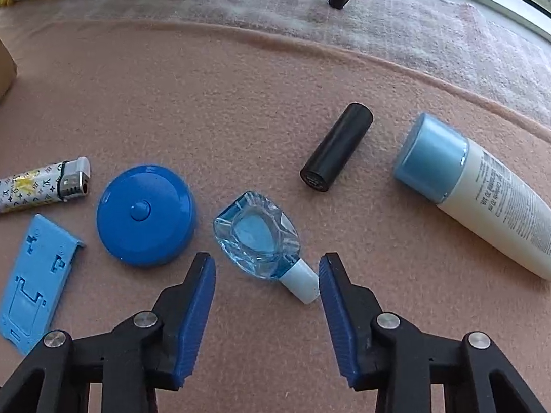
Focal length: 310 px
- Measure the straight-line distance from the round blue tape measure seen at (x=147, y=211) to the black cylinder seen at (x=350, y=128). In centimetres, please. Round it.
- 11 centimetres
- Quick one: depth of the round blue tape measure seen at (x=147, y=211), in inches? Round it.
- 5 inches
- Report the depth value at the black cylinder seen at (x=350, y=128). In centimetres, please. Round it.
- 16 centimetres
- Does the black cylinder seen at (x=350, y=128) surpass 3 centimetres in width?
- Nope
